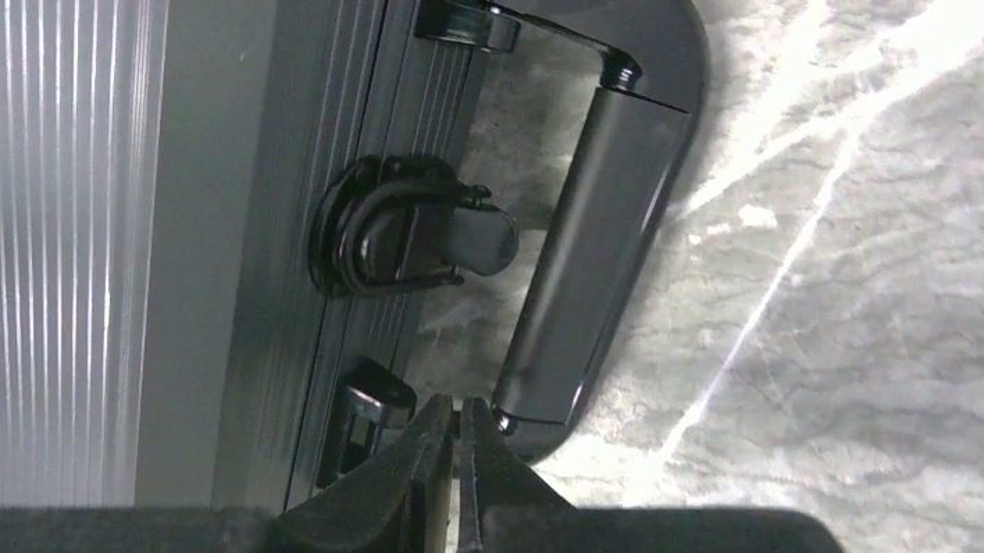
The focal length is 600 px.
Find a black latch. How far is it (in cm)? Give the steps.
Pixel: (407, 228)
Endpoints: (413, 157), (413, 291)
Size in the image = 291 - 157 = 134 px
Real size ~ 3.1 cm
Depth = focal length * real size / size in the image = 600 * 3.1 / 134 = 13.9 cm
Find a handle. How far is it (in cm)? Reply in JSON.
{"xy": [645, 34], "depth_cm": 12.9}
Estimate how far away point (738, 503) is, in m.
0.172
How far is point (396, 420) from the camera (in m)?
0.160
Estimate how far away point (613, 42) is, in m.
0.128
